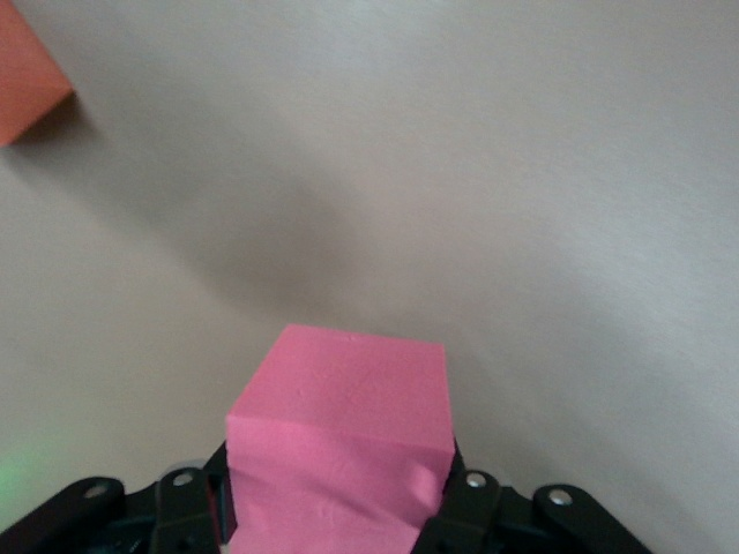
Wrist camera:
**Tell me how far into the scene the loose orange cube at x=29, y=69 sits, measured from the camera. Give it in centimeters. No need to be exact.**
22

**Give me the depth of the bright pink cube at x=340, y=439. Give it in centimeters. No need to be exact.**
11

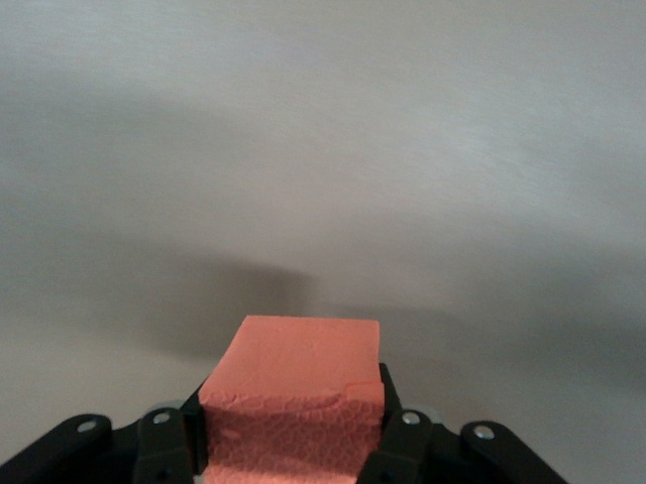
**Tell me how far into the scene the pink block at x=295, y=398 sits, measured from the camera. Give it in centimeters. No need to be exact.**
12

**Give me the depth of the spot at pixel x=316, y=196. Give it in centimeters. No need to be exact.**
23

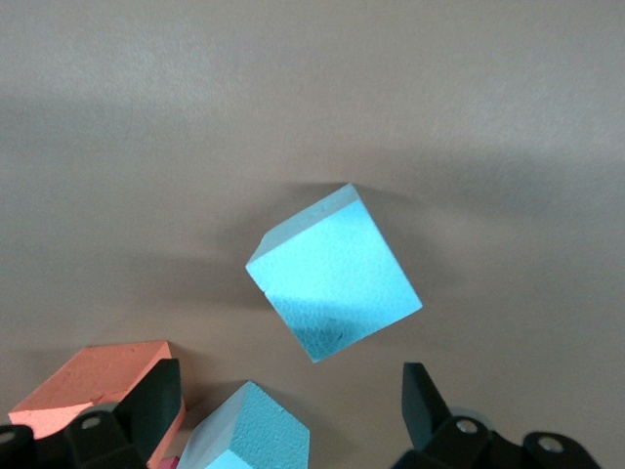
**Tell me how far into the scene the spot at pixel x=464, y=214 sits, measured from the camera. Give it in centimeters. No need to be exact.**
22

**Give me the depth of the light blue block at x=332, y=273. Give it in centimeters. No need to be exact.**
17

